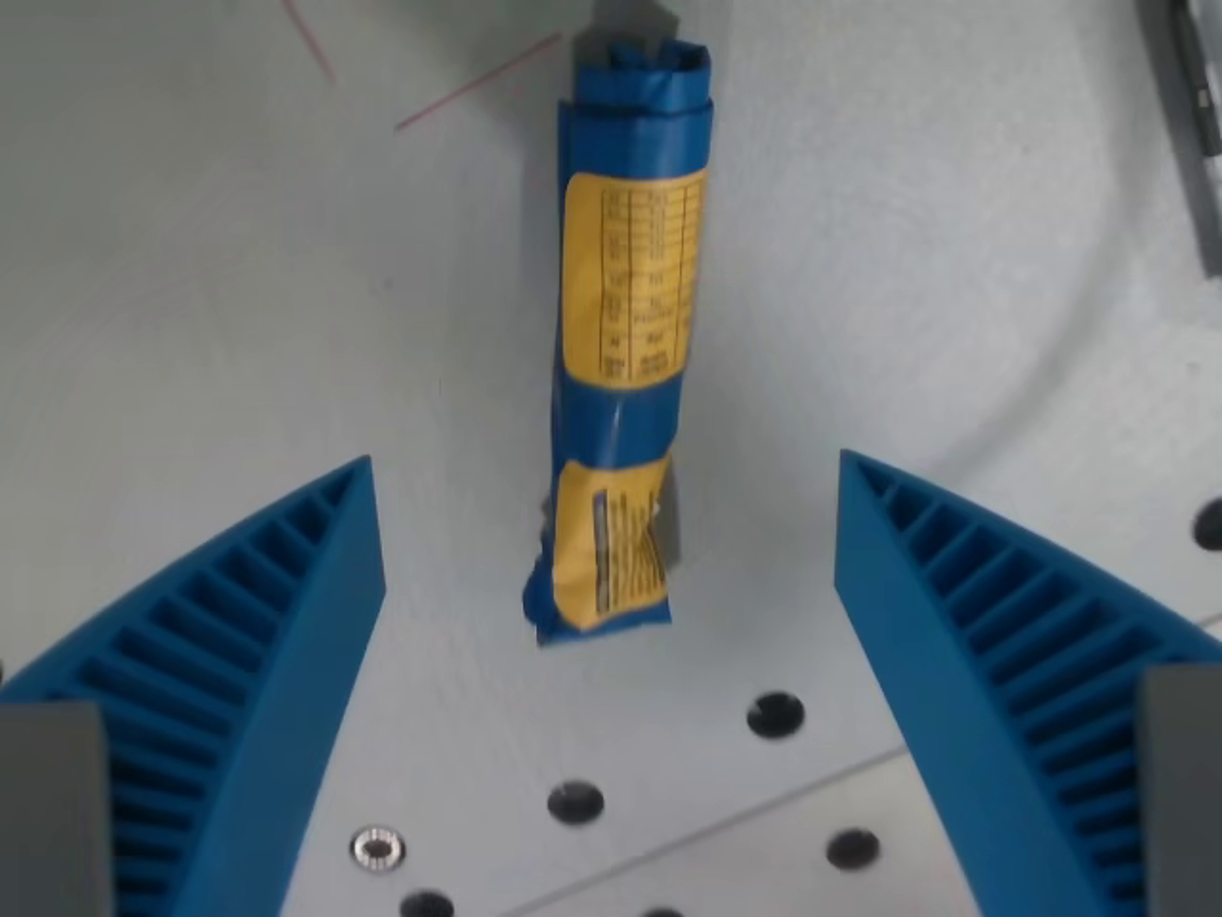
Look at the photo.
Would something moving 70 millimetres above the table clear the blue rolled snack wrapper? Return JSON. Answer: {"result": true}
